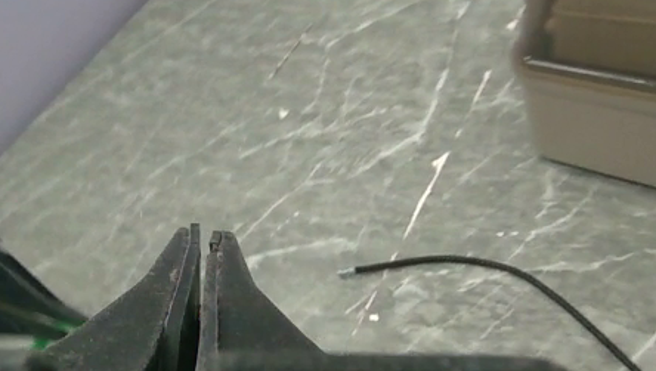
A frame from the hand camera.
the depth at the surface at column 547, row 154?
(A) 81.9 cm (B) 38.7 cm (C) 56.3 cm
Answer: C
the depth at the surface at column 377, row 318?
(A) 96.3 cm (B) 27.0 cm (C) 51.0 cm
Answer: C
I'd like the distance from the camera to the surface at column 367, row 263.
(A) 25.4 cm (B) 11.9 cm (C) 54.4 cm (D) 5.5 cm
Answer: C
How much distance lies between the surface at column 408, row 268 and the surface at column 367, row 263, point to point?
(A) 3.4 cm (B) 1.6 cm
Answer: A
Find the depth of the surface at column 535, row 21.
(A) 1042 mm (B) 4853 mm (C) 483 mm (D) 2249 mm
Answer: C
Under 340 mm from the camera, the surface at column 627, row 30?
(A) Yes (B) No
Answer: B
